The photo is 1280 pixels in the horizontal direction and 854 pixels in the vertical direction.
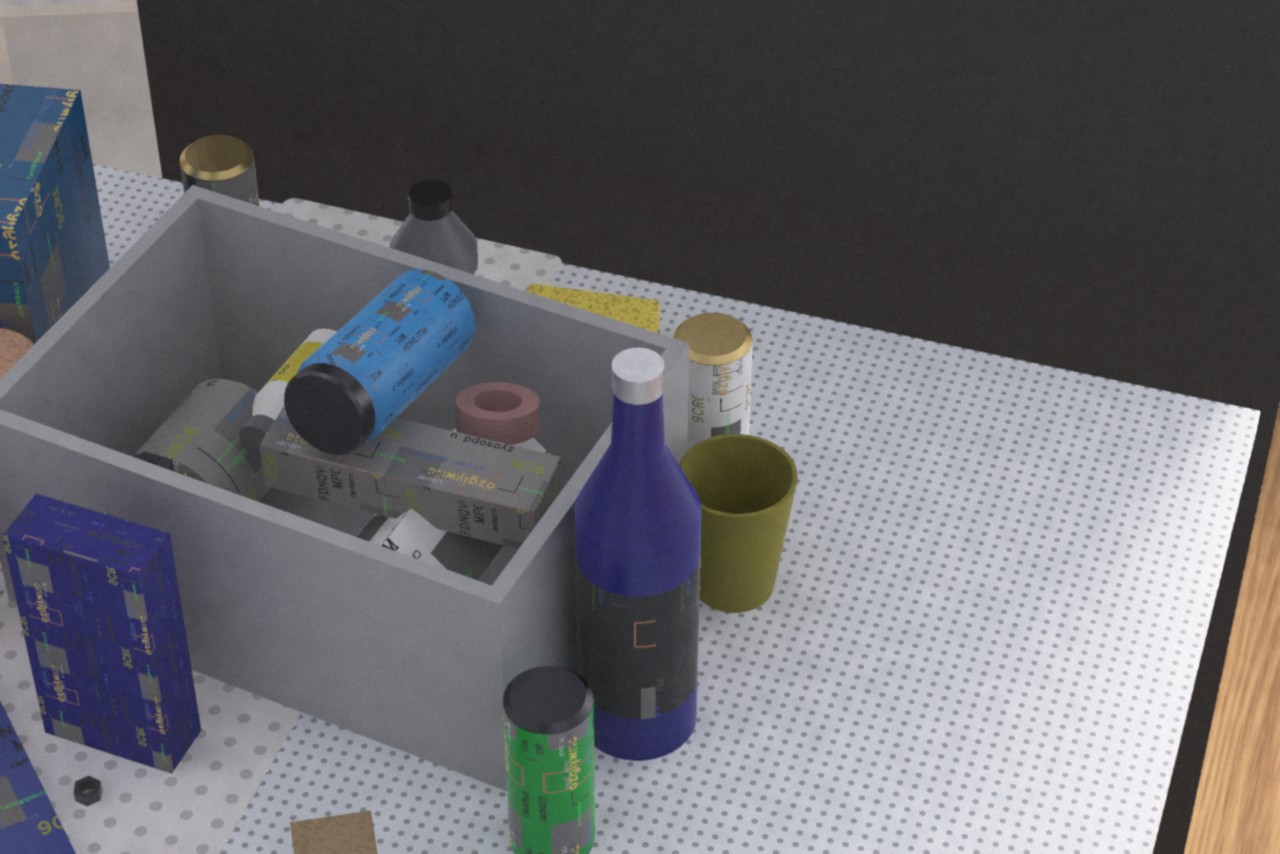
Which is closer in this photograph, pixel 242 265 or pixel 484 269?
pixel 242 265

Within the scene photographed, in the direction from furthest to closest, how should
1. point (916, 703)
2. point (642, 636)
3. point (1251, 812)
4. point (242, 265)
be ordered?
point (1251, 812) > point (242, 265) > point (916, 703) > point (642, 636)

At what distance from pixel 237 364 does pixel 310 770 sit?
0.371 meters

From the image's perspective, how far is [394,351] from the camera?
5.775ft

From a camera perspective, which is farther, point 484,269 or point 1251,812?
point 1251,812

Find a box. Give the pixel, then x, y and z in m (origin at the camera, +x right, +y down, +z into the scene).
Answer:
(104,631), at (-0.324, 0.124, 1.676)

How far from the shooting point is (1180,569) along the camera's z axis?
74.18 inches

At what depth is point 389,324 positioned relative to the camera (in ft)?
5.819

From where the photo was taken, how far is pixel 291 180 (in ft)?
7.654

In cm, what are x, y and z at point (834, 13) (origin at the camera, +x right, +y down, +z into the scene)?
(14.4, -30.5, 204.7)

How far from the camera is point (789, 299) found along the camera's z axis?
224.3 centimetres

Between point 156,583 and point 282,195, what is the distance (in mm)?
751

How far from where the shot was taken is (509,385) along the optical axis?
6.000ft

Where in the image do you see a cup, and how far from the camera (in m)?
[740, 539], 1.794 m

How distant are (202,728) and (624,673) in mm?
284

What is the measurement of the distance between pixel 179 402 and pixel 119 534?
330mm

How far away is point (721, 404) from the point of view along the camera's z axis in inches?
73.51

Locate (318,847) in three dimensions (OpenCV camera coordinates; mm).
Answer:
(-190, 249, 1641)

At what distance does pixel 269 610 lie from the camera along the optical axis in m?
1.733
